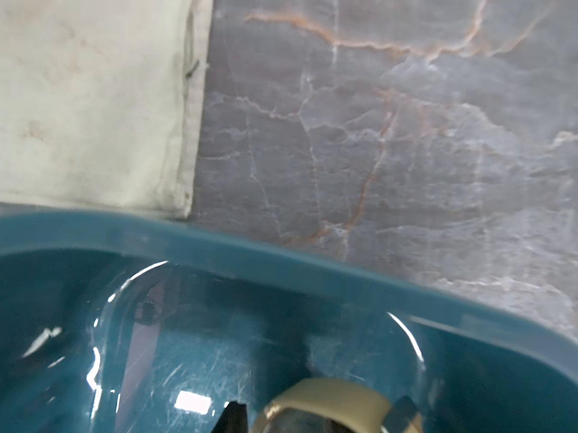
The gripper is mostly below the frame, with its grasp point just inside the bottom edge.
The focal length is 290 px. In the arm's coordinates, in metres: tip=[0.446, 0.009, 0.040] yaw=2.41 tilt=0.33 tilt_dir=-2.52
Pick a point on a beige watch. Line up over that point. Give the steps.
Beige watch: pixel (334, 394)
Where the gripper would land: (281, 413)
Error right in the picture ~ 0.017 m
Error up in the picture ~ 0.008 m
Picture right, in the arm's axes = (cos(yaw), sin(yaw)) = (cos(2.41), sin(2.41)) = (-0.744, 0.668)
Picture up, in the arm's axes = (-sin(yaw), cos(yaw)) = (-0.668, -0.744)
Move = error right * picture right + error up * picture up = 0.017 * (-0.744, 0.668) + 0.008 * (-0.668, -0.744) = (-0.018, 0.005) m
New position = tip + move = (0.446, 0.009) + (-0.018, 0.005) = (0.428, 0.014) m
Distance to move = sqrt((-0.018)**2 + 0.005**2) = 0.019 m
Lined up before the move (within 0.02 m)? 0.019 < 0.02, so yes
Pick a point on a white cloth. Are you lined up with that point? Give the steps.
White cloth: pixel (61, 102)
Where the gripper would land: (281, 413)
Error right in the picture ~ -0.071 m
Error up in the picture ~ 0.096 m
Picture right, in the arm's axes = (cos(yaw), sin(yaw)) = (cos(2.41), sin(2.41)) = (-0.744, 0.668)
Picture up, in the arm's axes = (-sin(yaw), cos(yaw)) = (-0.668, -0.744)
Move = error right * picture right + error up * picture up = -0.071 * (-0.744, 0.668) + 0.096 * (-0.668, -0.744) = (-0.011, -0.119) m
New position = tip + move = (0.446, 0.009) + (-0.011, -0.119) = (0.435, -0.110) m
Distance to move = sqrt((-0.011)**2 + (-0.119)**2) = 0.120 m
Lined up (within 0.02 m)? 0.120 >= 0.02, so no
